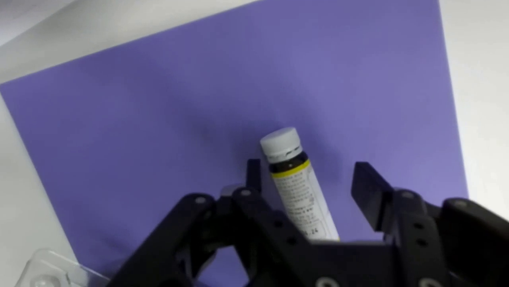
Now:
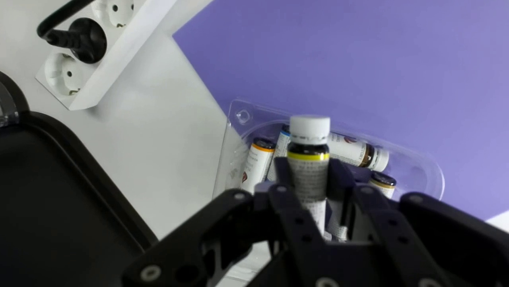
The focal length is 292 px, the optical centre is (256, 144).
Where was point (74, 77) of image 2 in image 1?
out of view
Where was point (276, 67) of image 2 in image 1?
[155, 182]
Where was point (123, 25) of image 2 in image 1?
out of view
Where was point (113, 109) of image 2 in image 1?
out of view
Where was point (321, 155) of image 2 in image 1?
moved
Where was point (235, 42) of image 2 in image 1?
[102, 128]
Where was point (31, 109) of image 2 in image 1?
out of view
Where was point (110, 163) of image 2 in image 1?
out of view
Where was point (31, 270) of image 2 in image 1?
out of view
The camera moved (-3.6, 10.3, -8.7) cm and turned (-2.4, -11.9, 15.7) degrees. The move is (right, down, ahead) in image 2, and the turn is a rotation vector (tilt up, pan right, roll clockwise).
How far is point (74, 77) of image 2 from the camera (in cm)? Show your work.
Same point in image 1: out of view, so can't triangulate
Depth ≈ 29.7 cm
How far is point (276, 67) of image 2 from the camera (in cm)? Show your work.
Same point in image 1: (155, 182)
Lens distortion: small
With the camera's turn undone = (155, 182) rotated by (2.4, 11.9, -15.7) degrees = (230, 185)
Shift in y = 185 - 67 = 118 px
Pixels from centre = 185 - 144 = 41 px
Depth = (focal length * move down - pixels from centre * move ahead) / shift = (292 * 10.3 - 41 * (-8.7)) / 118 = (3007.6 - (-356.7)) / 118 = 3364.3 / 118 = 28.5 cm
